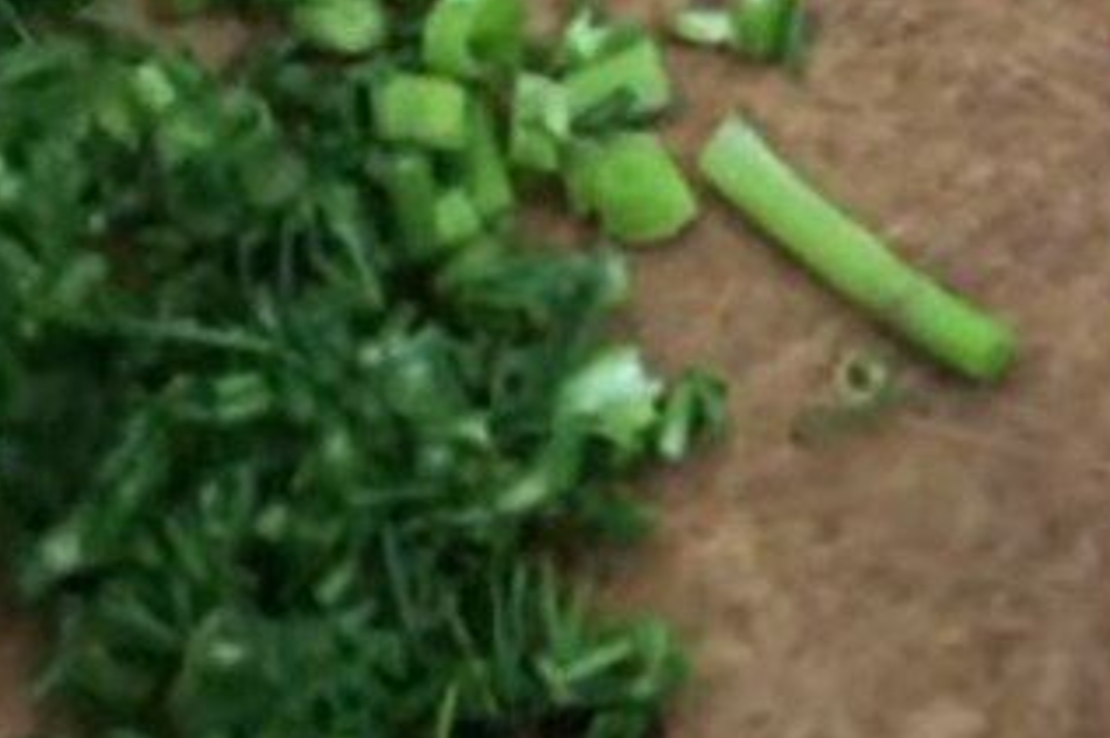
sensor-to-chopped green onion located at column 852, row 257 distance ... 15.3 inches.
sensor-to-green herb pile located at column 267, row 407 distance ... 15.2 inches.
object length the chopped green onion located at column 852, row 257 ... 0.8 inches.
distance the chopped green onion located at column 852, row 257 to the green herb pile located at column 267, row 407 ... 1.3 inches.
